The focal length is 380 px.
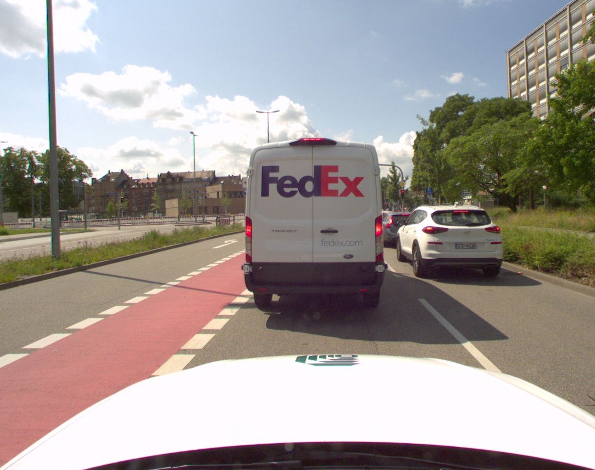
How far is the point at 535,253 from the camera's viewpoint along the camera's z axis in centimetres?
870

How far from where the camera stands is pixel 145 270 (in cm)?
1031

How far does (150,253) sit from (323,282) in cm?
1054

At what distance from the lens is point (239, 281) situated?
28.3ft

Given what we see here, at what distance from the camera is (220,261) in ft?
38.8

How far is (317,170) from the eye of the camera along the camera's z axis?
530cm

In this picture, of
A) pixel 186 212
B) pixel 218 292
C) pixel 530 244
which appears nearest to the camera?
pixel 218 292

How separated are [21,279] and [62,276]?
108 cm

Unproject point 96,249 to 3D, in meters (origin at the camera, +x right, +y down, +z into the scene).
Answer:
(-6.44, 0.43, 12.84)

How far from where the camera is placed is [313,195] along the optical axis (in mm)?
5318

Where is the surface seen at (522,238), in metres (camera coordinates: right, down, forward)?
(5.96, 0.08, 9.76)

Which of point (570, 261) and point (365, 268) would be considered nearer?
point (365, 268)

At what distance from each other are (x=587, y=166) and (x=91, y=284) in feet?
63.8

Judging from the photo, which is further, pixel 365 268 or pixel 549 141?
pixel 549 141

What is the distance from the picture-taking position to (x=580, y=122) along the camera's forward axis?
15.7m

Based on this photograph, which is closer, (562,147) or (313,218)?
(313,218)

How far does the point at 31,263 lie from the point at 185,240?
8524 mm

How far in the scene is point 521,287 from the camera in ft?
23.7

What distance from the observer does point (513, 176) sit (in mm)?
25743

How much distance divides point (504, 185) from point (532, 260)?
26.6 meters

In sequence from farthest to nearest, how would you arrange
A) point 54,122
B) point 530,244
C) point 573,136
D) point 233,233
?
point 233,233 > point 573,136 > point 54,122 > point 530,244

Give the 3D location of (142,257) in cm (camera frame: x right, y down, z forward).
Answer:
(-514, 71, 1329)

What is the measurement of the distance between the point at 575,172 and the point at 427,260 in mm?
11761
